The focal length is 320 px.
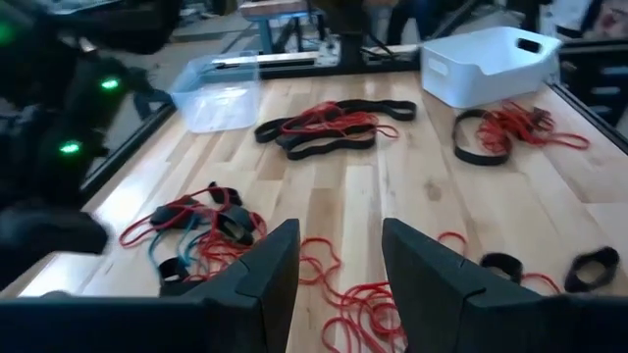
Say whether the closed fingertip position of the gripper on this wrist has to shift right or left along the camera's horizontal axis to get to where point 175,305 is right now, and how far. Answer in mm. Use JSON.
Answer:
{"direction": "left", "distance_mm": 25}

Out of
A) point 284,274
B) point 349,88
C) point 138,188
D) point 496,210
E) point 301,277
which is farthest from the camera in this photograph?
point 349,88

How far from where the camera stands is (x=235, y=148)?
0.517 meters

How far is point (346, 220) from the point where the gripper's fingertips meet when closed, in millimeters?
261

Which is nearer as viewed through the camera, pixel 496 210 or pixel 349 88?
pixel 496 210

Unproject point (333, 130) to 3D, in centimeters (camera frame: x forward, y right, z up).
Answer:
(50.4, 2.7, 7.6)

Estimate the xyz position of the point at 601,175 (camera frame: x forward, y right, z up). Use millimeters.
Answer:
(380, 344, 5)

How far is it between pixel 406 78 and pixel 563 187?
0.381 metres

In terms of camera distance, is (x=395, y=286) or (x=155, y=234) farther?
(x=155, y=234)

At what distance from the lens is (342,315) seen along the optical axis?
277 mm

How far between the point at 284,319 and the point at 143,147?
0.564 m

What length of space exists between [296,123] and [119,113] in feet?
1.002

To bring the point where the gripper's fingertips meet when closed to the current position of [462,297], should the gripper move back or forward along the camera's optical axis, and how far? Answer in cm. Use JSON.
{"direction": "back", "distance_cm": 5.0}

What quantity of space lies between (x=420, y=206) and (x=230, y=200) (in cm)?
23.0

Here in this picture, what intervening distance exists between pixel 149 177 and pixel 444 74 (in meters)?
0.504

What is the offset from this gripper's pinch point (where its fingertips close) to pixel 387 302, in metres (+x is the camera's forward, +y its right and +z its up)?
(0.171, 0.053, -0.090)

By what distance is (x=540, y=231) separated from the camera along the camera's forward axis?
1.065ft

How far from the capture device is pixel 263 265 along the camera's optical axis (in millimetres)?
70

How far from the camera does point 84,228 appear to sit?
0.668 ft

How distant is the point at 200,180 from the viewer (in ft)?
1.502

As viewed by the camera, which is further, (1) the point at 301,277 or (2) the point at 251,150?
(2) the point at 251,150

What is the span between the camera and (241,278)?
0.064 metres

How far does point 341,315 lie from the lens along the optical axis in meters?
0.277

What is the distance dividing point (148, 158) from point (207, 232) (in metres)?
0.237

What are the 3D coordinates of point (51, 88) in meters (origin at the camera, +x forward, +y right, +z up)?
(0.223, -0.188, 0.064)

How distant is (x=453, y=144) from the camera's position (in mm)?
447

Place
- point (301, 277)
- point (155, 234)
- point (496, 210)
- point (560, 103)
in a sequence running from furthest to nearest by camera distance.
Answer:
point (560, 103) > point (155, 234) > point (496, 210) > point (301, 277)
